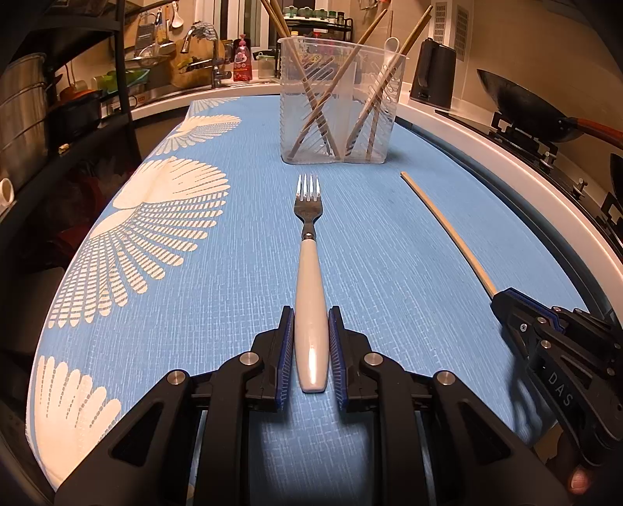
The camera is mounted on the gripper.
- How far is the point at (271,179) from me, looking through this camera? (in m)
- ~0.244 m
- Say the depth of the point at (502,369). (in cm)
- ~10.0 cm
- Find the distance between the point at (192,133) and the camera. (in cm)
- ~36.8 cm
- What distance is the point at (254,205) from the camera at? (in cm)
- ~20.8 cm
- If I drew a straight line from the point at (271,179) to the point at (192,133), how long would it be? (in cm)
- ~26.3 cm
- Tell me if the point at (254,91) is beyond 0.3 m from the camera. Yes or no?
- yes
